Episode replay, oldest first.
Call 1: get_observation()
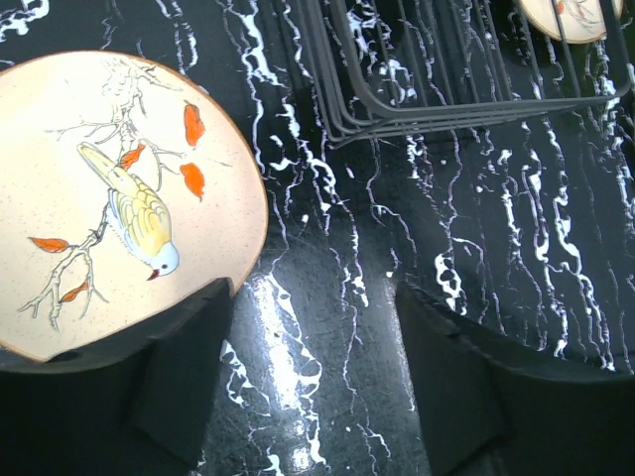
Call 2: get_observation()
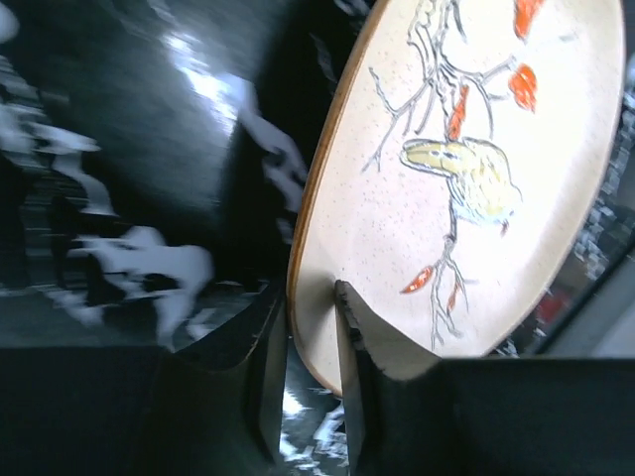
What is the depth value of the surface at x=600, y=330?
about 17.5 in
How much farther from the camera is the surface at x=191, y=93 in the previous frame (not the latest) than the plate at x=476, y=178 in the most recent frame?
3.4 in
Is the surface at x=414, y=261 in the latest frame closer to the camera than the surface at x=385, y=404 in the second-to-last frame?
yep
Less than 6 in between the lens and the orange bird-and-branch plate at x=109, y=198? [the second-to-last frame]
nope
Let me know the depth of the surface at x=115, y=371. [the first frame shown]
about 2.5 in
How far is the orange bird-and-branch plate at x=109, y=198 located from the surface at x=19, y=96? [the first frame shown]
about 3.1 in
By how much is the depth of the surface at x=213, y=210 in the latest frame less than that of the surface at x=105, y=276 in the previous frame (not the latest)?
5.2 in
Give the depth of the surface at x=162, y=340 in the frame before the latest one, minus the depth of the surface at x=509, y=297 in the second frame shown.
-6.1 in
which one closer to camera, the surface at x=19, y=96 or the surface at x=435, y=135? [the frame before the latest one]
the surface at x=19, y=96
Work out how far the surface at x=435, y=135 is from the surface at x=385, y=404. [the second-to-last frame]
about 10.0 in
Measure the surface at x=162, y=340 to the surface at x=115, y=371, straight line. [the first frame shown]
about 0.8 in
